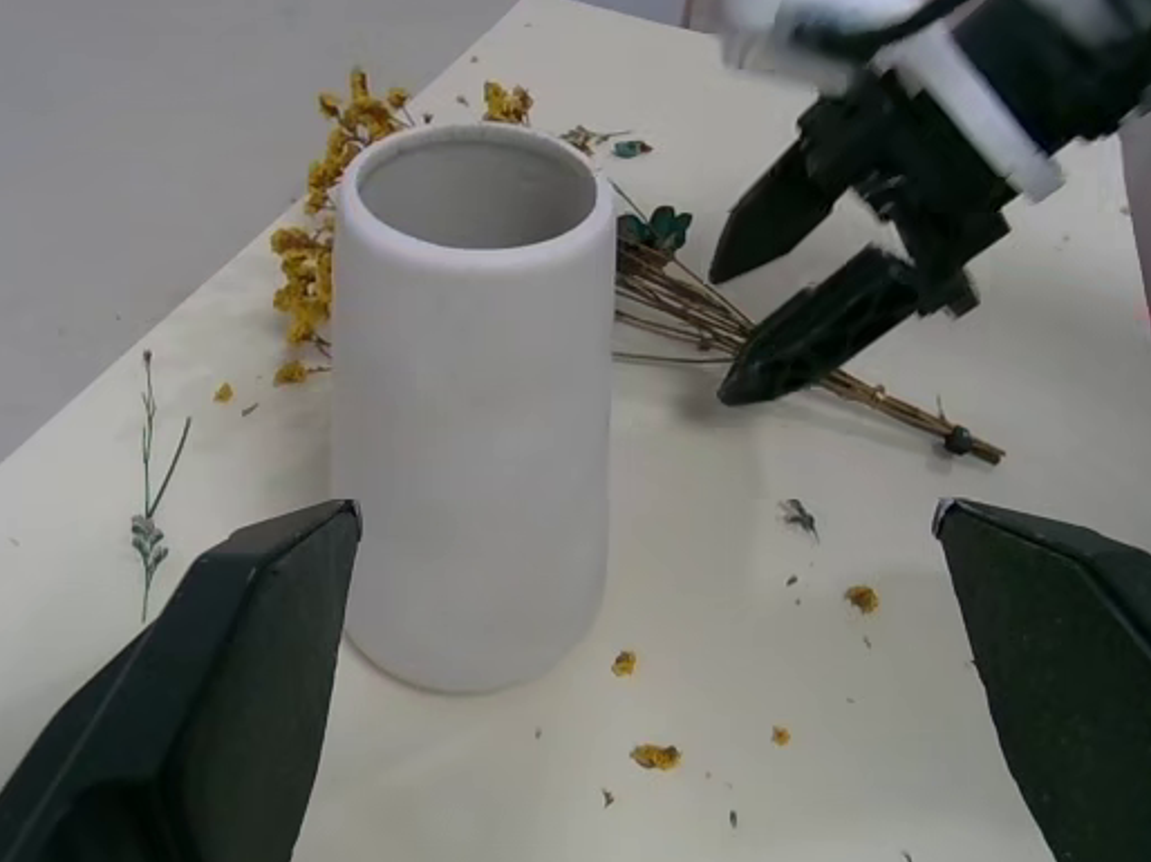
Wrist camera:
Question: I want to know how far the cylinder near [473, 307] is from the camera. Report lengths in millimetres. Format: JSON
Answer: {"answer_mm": 165}

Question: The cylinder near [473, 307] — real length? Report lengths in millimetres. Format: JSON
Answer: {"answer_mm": 143}

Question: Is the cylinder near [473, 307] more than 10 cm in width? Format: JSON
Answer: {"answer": false}

